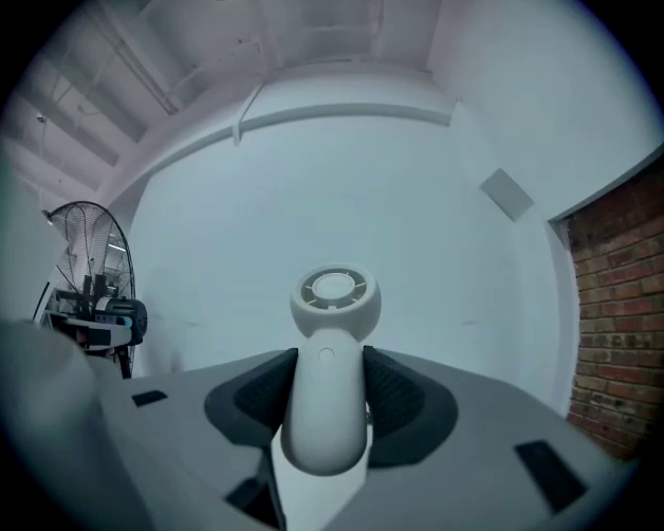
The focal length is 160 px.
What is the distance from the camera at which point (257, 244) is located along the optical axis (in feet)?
1.729

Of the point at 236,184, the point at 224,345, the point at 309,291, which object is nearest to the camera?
the point at 309,291

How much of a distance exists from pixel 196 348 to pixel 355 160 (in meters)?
0.966

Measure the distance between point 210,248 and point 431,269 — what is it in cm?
80.3

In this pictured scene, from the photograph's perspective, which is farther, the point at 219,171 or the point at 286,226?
the point at 219,171

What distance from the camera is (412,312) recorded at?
0.434 meters

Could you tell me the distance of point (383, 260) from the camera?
0.479m

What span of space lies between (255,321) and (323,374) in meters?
0.464

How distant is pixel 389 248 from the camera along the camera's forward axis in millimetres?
486

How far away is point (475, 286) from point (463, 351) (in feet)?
0.728

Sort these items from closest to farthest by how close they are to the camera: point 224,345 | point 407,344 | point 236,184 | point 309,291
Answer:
point 309,291, point 407,344, point 224,345, point 236,184

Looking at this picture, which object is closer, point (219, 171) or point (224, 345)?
point (224, 345)

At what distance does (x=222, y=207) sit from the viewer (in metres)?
0.585

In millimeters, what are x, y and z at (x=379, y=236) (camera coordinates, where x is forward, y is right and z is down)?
(498, 151, -94)

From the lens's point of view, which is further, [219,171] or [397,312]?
[219,171]

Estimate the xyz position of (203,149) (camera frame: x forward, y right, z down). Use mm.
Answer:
(730, -813, -743)

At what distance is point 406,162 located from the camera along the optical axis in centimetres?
56.4

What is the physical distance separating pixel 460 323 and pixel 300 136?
100.1 cm

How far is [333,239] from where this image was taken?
0.508 m

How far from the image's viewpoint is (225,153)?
0.679m

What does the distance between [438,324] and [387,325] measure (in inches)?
6.48

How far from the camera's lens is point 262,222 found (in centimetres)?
54.6

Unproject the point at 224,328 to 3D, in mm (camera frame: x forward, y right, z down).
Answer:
(466, -368, 213)
